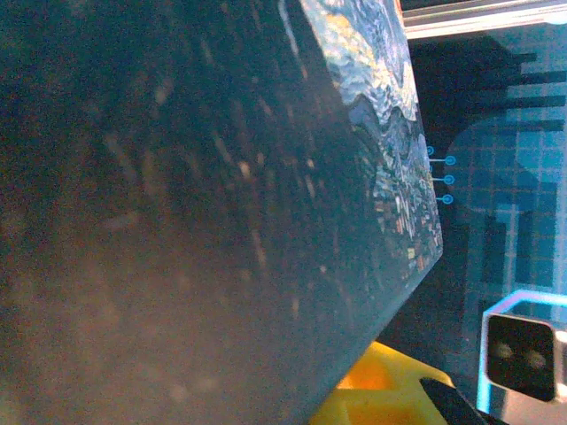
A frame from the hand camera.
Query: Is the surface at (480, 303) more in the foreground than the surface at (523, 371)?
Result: No.
